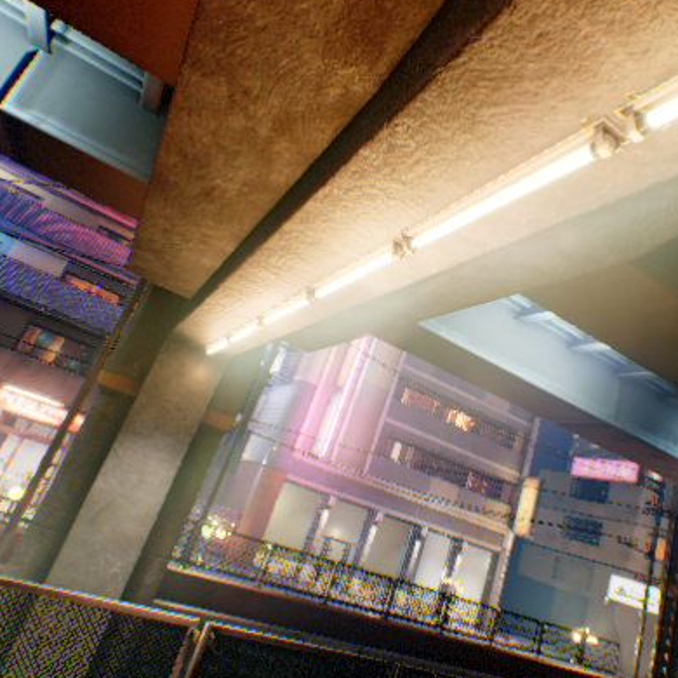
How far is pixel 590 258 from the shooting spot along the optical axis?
538 cm

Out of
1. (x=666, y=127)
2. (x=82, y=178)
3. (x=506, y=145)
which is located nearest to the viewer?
(x=666, y=127)

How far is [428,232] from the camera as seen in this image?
4693 millimetres

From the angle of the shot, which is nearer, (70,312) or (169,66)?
(169,66)

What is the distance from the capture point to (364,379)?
100 feet

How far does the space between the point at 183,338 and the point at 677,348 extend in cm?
1079

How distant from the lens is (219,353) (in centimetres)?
1444

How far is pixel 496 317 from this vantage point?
12505 mm

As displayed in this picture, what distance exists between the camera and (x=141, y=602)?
13.6 meters

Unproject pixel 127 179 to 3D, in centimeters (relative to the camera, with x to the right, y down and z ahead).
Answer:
(-357, -279, 1005)

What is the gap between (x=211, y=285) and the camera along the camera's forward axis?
9.99 m

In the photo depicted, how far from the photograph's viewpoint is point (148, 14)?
5827 mm

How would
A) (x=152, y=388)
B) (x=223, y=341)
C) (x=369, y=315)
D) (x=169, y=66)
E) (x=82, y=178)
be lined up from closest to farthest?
(x=169, y=66), (x=369, y=315), (x=82, y=178), (x=223, y=341), (x=152, y=388)

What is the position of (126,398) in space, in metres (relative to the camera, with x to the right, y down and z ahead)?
(-4.88, 1.35, 13.95)

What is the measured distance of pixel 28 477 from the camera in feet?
51.5

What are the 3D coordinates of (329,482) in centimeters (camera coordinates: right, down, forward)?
(-30, 725, 2928)

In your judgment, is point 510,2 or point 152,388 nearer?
point 510,2

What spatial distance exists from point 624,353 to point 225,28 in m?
8.14

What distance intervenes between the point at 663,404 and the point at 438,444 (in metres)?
18.1

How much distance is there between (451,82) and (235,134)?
3.18m

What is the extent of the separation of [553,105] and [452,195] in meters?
1.28

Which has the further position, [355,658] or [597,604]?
[597,604]

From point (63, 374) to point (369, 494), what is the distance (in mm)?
15503
